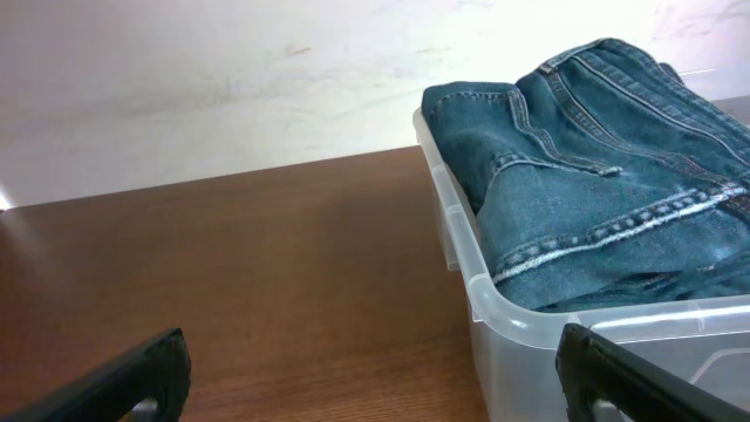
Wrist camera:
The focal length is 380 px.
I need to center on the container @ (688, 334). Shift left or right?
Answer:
right
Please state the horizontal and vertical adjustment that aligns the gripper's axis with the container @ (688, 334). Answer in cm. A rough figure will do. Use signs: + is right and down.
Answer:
[12, 3]
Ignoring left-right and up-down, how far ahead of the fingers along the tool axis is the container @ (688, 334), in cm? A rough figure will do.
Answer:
4
